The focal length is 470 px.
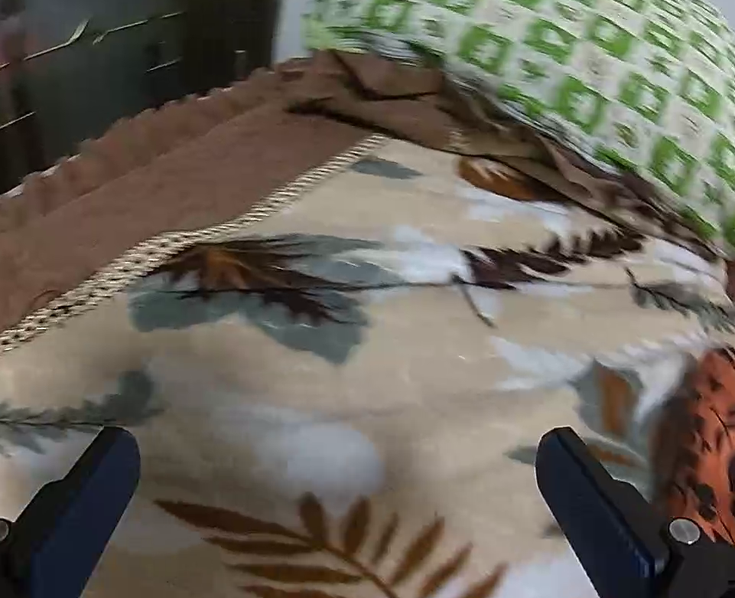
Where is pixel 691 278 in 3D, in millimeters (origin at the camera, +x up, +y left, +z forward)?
(18, -293, 352)

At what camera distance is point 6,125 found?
0.490m

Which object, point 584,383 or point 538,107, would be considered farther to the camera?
point 538,107

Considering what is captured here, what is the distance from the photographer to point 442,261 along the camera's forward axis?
0.274 meters

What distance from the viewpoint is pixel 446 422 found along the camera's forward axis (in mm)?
223

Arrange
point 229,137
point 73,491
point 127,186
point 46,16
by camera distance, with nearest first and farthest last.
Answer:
point 73,491, point 127,186, point 229,137, point 46,16

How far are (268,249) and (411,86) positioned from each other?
0.203 metres

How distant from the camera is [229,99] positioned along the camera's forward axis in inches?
14.34

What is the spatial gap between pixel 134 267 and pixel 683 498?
0.319 m

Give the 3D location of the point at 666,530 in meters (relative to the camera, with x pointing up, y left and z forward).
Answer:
(-0.043, -0.056, 0.067)

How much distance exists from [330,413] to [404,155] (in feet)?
0.772

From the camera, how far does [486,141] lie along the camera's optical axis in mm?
366

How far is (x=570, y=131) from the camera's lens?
1.186 feet

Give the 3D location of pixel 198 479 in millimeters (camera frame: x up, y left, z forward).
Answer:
(-75, 69, 174)

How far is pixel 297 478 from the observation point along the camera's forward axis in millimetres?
187

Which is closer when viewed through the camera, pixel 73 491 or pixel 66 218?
pixel 73 491

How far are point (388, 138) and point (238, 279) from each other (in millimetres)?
209

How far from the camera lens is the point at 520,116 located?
375 millimetres

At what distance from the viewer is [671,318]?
32.0 centimetres

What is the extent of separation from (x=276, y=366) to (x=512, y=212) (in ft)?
0.691

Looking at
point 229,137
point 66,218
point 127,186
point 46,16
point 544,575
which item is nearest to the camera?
point 544,575

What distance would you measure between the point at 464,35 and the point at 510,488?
361 millimetres

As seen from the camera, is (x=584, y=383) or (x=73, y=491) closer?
(x=73, y=491)
